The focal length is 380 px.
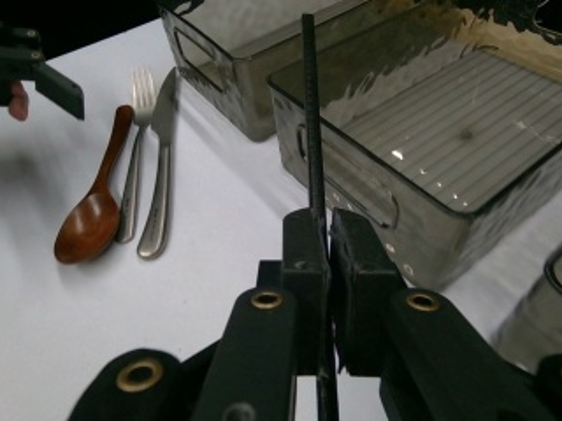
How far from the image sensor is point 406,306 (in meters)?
0.066

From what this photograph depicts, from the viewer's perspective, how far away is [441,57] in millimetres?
345

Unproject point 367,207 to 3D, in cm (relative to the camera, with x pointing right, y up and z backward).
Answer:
(5.0, 0.1, -22.1)

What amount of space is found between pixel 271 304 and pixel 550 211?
24.9cm

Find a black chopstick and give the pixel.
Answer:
(311, 113)

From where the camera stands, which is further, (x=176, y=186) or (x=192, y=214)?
(x=176, y=186)

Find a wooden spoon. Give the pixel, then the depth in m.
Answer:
[92, 218], 0.263 m

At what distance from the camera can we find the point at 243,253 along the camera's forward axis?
9.89 inches

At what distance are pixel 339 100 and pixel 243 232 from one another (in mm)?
128

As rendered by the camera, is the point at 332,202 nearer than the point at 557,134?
Yes

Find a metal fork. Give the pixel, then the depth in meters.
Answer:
(136, 149), 0.328 meters

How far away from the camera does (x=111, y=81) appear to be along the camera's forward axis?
1.347 feet

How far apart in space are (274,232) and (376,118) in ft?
0.460

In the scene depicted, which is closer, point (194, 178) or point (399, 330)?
point (399, 330)

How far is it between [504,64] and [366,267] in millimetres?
368

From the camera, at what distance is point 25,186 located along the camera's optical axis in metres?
0.319

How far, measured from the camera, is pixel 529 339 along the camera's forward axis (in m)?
0.167

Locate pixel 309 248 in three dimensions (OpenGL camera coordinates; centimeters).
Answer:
(0.6, -0.8, -8.3)

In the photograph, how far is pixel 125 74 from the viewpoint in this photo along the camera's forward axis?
0.416m

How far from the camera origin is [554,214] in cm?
24.1
